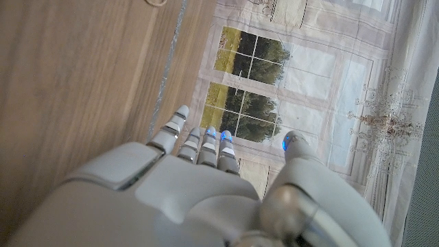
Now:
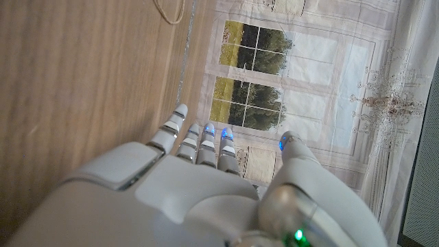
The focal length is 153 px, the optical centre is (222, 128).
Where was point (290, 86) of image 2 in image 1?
[286, 97]
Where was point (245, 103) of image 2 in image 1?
[238, 112]
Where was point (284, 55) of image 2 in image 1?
[281, 65]
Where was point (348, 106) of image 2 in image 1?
[345, 123]
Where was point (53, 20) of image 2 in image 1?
out of view
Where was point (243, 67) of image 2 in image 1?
[239, 74]
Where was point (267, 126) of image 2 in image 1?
[261, 138]
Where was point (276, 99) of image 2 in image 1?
[272, 110]
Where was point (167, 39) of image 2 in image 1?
[143, 21]
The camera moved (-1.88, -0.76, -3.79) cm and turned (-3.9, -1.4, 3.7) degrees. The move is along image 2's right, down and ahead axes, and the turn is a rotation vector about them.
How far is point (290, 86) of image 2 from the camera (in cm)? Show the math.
Same point in image 1: (286, 97)
Lens distortion: small
Corrected for the turn = (286, 97) rotated by (3.9, 1.4, -3.7) degrees = (289, 81)
Disparity in y = 81 - 86 = -5 px, too small to triangulate
Estimated depth ≈ 56.0 cm
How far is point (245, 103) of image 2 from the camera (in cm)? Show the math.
Same point in image 1: (238, 112)
Lens distortion: small
Corrected for the turn = (238, 112) rotated by (3.9, 1.4, -3.7) degrees = (241, 100)
Disparity in x = 241 - 245 = -4 px, too small to triangulate
Estimated depth ≈ 56.3 cm
